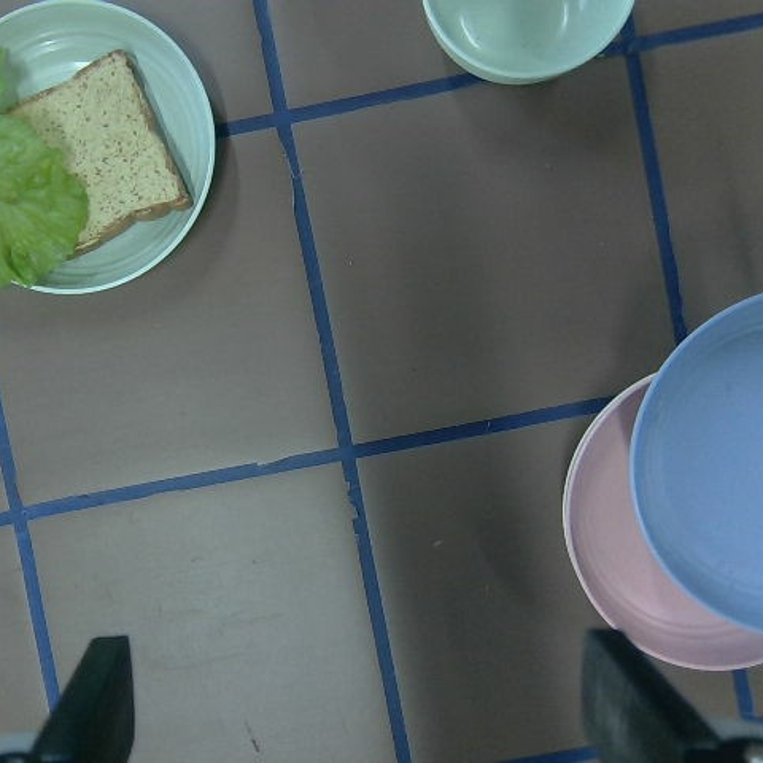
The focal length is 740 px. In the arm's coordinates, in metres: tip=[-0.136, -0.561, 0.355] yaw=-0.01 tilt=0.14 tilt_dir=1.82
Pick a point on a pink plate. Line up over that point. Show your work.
Pink plate: at (631, 592)
Spot straight below the gripper: (337, 477)
Gap right in the picture ≈ 0.201 m
Gap up in the picture ≈ -0.082 m
Picture right, in the arm's axes = (cos(yaw), sin(yaw)) = (cos(-0.01), sin(-0.01)) = (1.000, -0.010)
Picture up, in the arm's axes = (-sin(yaw), cos(yaw)) = (0.010, 1.000)
Move = gap right * picture right + gap up * picture up = 0.201 * (1.000, -0.010) + (-0.082) * (0.010, 1.000) = (0.200, -0.084) m
Target = tip + move = (-0.136, -0.561) + (0.200, -0.084) = (0.064, -0.645) m
Length of the move = sqrt(0.200^2 + (-0.084)^2) = 0.217 m
Lined up already (within 0.02 m)? 0.217 >= 0.02, so no
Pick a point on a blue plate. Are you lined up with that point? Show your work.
Blue plate: at (716, 428)
Spot straight below the gripper: (337, 477)
Gap right in the picture ≈ 0.260 m
Gap up in the picture ≈ 0.030 m
Picture right, in the arm's axes = (cos(yaw), sin(yaw)) = (cos(-0.01), sin(-0.01)) = (1.000, -0.010)
Picture up, in the arm's axes = (-sin(yaw), cos(yaw)) = (0.010, 1.000)
Move = gap right * picture right + gap up * picture up = 0.260 * (1.000, -0.010) + 0.030 * (0.010, 1.000) = (0.260, 0.027) m
Target = tip + move = (-0.136, -0.561) + (0.260, 0.027) = (0.124, -0.534) m
Length of the move = sqrt(0.260^2 + 0.027^2) = 0.261 m
Lined up (within 0.02 m)? 0.261 >= 0.02, so no
